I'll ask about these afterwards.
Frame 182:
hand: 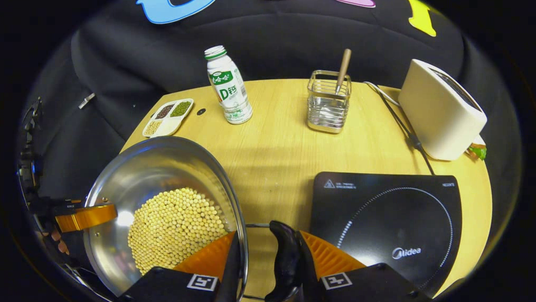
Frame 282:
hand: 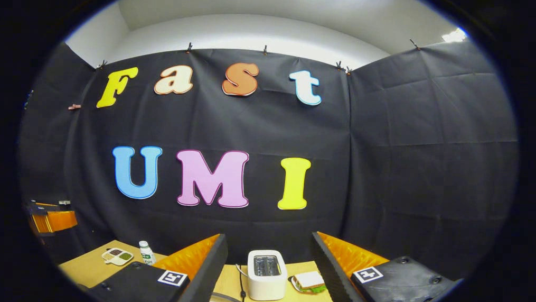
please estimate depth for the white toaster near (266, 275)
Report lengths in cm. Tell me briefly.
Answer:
Estimated at 38.4 cm.
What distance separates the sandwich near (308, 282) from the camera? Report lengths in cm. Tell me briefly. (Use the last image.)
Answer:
42.4 cm or so.
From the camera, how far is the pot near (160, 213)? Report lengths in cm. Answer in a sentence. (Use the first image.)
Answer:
The camera is 18.6 cm from the pot near (160, 213).
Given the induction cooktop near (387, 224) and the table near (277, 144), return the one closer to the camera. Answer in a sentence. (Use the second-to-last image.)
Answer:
The induction cooktop is nearer.
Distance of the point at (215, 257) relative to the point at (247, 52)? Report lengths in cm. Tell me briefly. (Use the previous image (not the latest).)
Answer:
Just about 64.2 cm.
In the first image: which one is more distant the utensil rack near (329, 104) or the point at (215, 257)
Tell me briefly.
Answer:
Farther: the utensil rack near (329, 104)
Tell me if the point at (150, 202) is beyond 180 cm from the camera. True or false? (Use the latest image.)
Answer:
False.
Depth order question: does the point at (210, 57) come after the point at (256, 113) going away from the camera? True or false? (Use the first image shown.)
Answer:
False.
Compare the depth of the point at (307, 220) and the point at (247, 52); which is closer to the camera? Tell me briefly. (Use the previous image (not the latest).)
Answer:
The point at (307, 220), it seems.
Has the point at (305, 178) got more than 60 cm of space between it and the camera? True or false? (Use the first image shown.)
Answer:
False.
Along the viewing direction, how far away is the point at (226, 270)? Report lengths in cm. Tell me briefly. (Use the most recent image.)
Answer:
58.2 cm or so.
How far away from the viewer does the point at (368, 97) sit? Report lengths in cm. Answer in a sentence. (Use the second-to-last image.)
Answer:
It's roughly 39.0 cm from the lens.
